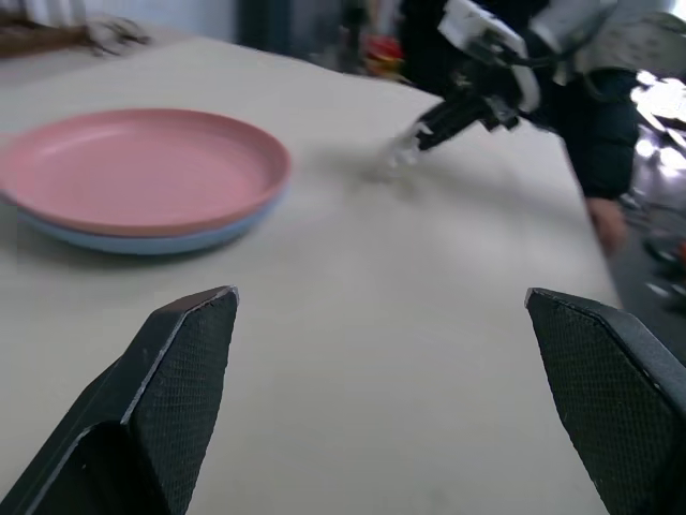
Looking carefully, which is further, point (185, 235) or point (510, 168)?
point (510, 168)

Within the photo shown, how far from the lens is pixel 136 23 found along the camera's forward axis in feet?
2.358

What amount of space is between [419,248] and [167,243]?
177 millimetres

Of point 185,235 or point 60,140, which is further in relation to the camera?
point 60,140

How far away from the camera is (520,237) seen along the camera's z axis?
0.358 m

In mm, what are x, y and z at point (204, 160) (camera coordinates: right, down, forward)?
(-117, -85, 355)

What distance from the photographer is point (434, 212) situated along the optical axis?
0.367 meters

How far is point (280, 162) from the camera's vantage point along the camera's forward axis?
0.332m

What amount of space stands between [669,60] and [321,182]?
311 millimetres

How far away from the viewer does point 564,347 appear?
3.36 inches

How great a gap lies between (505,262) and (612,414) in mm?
270

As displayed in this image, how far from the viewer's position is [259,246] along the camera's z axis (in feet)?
0.948

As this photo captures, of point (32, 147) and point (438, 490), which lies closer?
point (438, 490)

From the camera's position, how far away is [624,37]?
35.6 centimetres

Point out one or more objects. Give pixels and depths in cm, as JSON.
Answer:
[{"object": "blue plate", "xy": [140, 239], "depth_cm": 23.8}]

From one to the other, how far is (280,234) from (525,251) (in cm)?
19.8

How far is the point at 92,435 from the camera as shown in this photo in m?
0.055

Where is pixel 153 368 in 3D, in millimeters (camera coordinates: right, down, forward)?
(-28, 16, 63)
